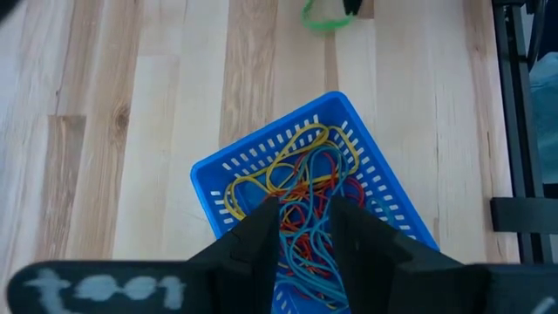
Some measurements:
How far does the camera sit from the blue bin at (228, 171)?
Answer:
Roughly 20.7 cm from the viewpoint.
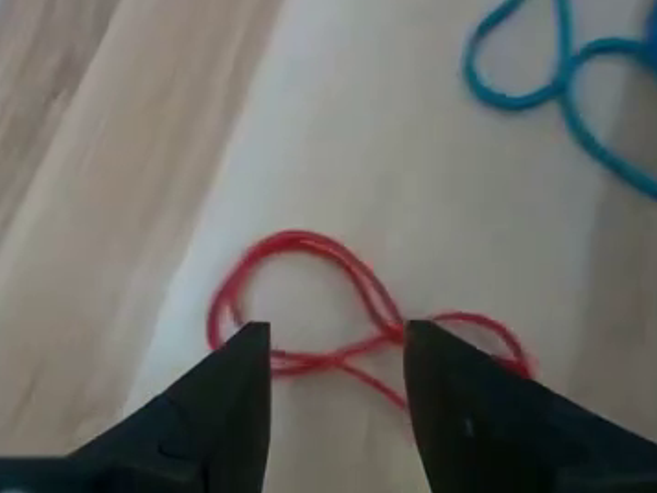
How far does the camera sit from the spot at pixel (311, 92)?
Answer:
Roughly 14.9 cm from the viewpoint.
